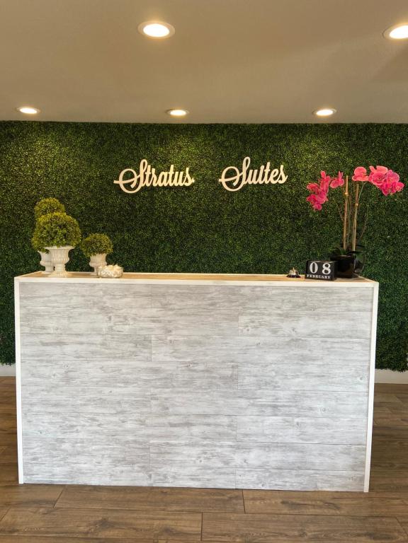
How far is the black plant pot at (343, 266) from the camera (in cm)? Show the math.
Opposite edges: (330, 259), (354, 259)
True size ≈ 14.5 cm
Apparent size = 354 - 330 = 24 px
Focal length ≈ 400 px
Depth = focal length · true size / apparent size = 400 · 14.5 / 24 = 241.7 cm
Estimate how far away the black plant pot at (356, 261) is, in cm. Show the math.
Opposite edges: (354, 250), (358, 276)
True size ≈ 16.2 cm
Apparent size = √((358 - 354)² + (276 - 250)²) = 26 px
Depth = focal length · true size / apparent size = 400 · 16.2 / 26 = 249.2 cm
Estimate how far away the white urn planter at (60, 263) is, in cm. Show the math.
Opposite edges: (60, 246), (60, 276)
True size ≈ 18.1 cm
Apparent size = 276 - 246 = 30 px
Depth = focal length · true size / apparent size = 400 · 18.1 / 30 = 241.3 cm
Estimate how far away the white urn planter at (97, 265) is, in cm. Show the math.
Opposite edges: (96, 253), (96, 275)
True size ≈ 13.1 cm
Apparent size = 275 - 253 = 22 px
Depth = focal length · true size / apparent size = 400 · 13.1 / 22 = 238.2 cm
